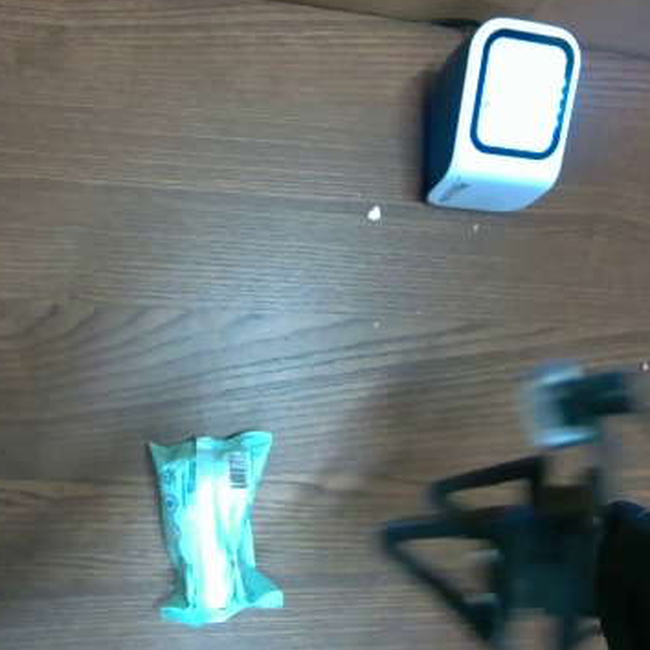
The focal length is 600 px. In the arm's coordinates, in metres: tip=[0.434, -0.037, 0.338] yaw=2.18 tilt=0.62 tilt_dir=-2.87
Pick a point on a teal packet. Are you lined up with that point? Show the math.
Teal packet: pixel (210, 467)
Spot straight below the gripper: (163, 427)
Error right in the picture ≈ 0.030 m
Error up in the picture ≈ -0.025 m
Picture right, in the arm's axes = (cos(yaw), sin(yaw)) = (cos(2.18), sin(2.18)) = (-0.572, 0.820)
Picture up, in the arm's axes = (-sin(yaw), cos(yaw)) = (-0.820, -0.572)
Move = error right × picture right + error up × picture up = 0.030 × (-0.572, 0.820) + (-0.025) × (-0.820, -0.572) = (0.003, 0.039) m
New position = tip + move = (0.434, -0.037) + (0.003, 0.039) = (0.437, 0.002) m
Length of the move = √(0.003² + 0.039²) = 0.039 m
Lined up (within 0.02 m)? 0.039 ≥ 0.02, so no
